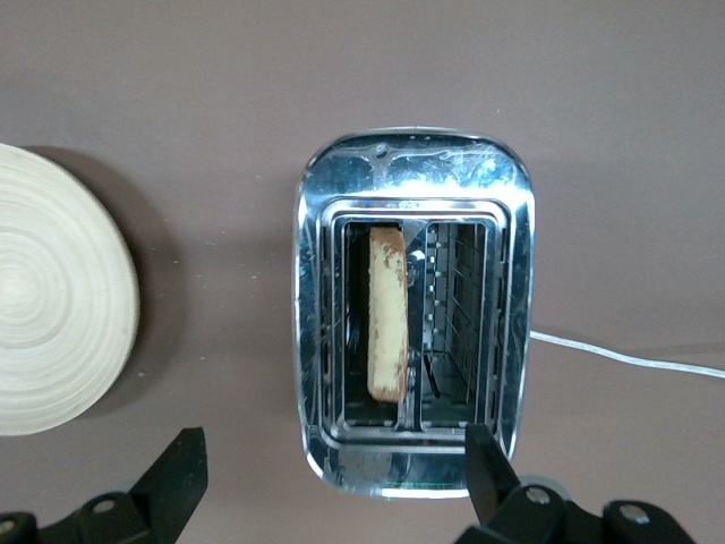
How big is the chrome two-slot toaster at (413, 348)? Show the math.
Actual size ≈ 24.5 cm
Edge pixels: (413, 128), (413, 496)
Size in the image = 496 - 128 = 368 px
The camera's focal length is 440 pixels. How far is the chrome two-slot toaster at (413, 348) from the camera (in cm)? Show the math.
Depth = focal length * actual size / size in the image = 440 * 24.5 / 368 = 29.3 cm
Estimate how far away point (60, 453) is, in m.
0.507
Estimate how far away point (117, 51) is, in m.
0.431
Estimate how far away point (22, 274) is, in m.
0.457
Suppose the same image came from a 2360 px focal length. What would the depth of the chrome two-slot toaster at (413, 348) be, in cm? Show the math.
Depth = focal length * actual size / size in the image = 2360 * 24.5 / 368 = 157.1 cm
